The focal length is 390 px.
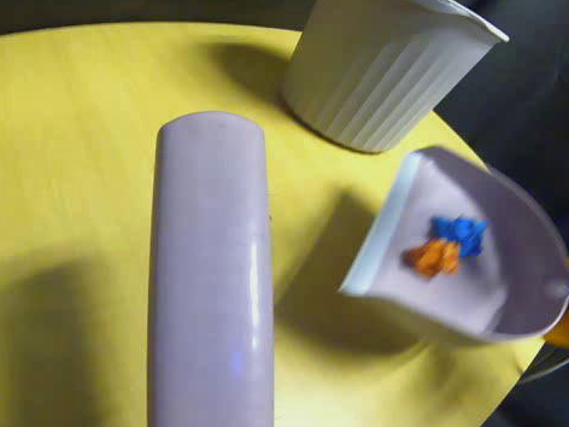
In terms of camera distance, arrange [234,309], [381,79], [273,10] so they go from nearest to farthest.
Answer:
[234,309] < [381,79] < [273,10]

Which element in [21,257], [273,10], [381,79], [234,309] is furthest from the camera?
[273,10]

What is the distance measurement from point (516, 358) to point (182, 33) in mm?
541

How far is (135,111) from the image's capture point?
0.936 feet

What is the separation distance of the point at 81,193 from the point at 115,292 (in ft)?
0.262

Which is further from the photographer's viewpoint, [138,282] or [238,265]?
[138,282]

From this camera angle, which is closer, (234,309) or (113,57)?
(234,309)

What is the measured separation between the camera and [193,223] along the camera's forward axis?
0.113m

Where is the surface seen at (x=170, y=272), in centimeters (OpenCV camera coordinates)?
(-3.2, 1.9, 10.5)

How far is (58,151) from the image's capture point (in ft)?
0.763

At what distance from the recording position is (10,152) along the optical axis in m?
0.216

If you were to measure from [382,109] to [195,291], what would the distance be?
0.297m

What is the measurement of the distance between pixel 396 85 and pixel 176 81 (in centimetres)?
19.6

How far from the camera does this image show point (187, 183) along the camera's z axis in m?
0.118

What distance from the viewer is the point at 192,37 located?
0.406 metres

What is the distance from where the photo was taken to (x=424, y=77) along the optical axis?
306mm

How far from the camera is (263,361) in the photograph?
0.332ft

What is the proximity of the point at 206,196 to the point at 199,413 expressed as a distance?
0.073 meters

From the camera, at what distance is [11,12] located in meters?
0.301

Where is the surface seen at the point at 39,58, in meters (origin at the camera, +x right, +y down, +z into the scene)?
(-0.216, -0.180, 0.285)

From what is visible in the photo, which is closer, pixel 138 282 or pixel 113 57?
pixel 138 282

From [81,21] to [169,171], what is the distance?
1.353ft

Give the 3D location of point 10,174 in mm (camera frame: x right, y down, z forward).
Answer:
(-177, -37, 207)
